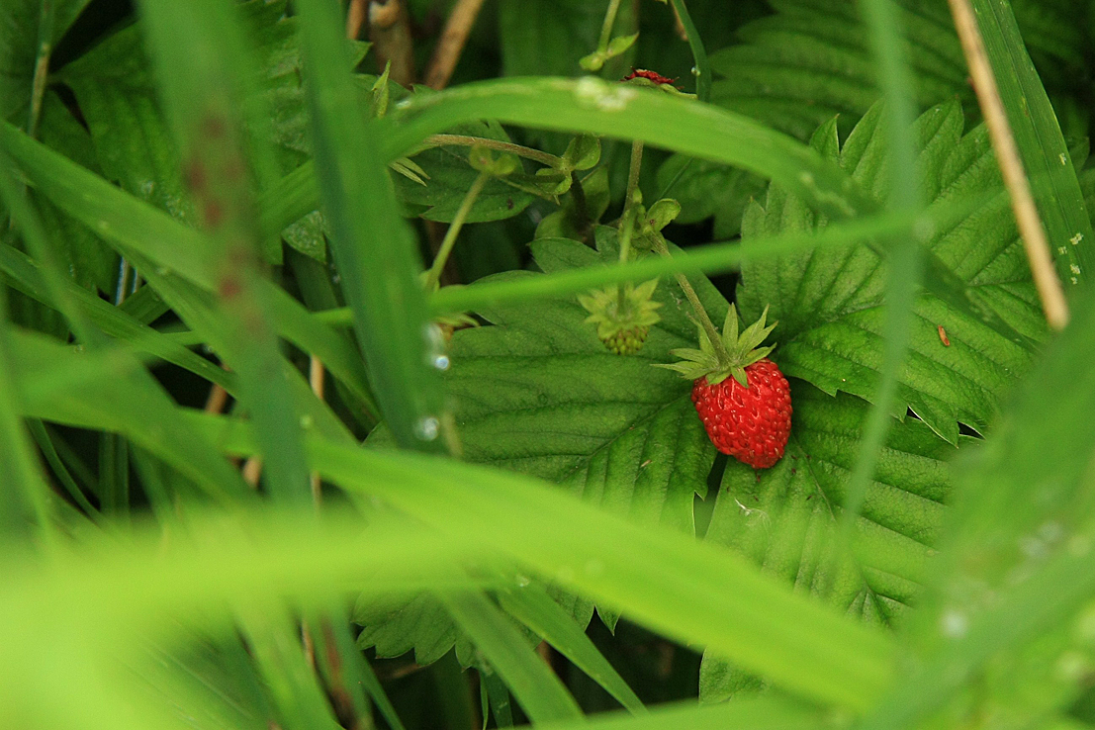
(1) Range to the wild strawberry located at <739, 392>? [cm]
Solution: Approximately 13.8 cm.
(2) Could you estimate how far the spot at pixel <623, 333> is from the camera? [cm]
Solution: It's roughly 12.5 cm from the lens.
(3) Okay, the serrated green leaf located at <580, 409> versus the blurred grass blade located at <622, 567>: which one's closer to the camera?
Solution: Looks like the blurred grass blade.
(4) Measure the wild strawberry located at <739, 392> to the spot at pixel <173, 31>, straight line. [cm]
Solution: Approximately 7.9 cm.
